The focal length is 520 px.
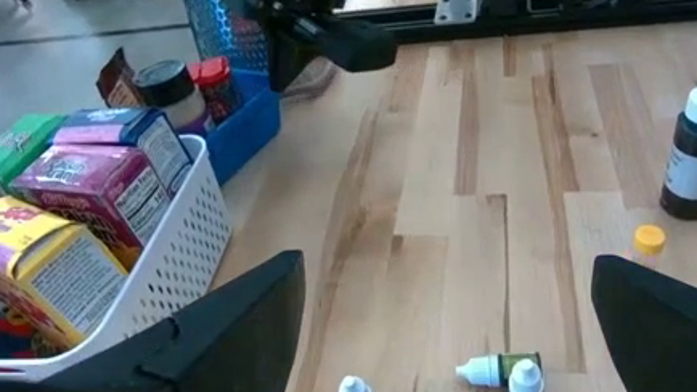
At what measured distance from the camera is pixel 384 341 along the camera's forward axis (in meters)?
0.339

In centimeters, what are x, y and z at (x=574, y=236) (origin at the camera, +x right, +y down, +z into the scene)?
(16.4, 3.0, 36.4)

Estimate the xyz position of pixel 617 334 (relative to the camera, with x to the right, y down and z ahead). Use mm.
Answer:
(50, 26, 92)

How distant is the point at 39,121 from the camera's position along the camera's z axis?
381mm

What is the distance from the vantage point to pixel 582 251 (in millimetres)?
353

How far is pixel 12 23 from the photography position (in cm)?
378.3

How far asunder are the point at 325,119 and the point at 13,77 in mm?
3197

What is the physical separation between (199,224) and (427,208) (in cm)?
17.4

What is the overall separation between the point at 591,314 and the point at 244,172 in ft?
1.088

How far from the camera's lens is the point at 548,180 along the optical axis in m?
0.412

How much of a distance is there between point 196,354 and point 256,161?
0.461 meters

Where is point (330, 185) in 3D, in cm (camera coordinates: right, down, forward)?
(-1.5, -1.0, 46.8)

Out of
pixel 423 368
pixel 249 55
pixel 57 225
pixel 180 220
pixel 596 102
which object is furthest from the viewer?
pixel 249 55

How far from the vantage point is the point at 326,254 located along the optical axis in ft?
1.339

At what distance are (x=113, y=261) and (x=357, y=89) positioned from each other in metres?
0.347

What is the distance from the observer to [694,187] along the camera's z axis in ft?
1.084

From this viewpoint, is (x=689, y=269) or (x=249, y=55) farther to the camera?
(x=249, y=55)

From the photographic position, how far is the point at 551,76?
52.2 centimetres

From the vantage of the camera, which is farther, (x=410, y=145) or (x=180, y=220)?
(x=410, y=145)

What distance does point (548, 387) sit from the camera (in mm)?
290

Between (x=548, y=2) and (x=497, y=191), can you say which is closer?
(x=497, y=191)

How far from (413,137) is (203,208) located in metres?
0.207

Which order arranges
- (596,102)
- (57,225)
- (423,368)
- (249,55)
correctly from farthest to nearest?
(249,55), (596,102), (423,368), (57,225)
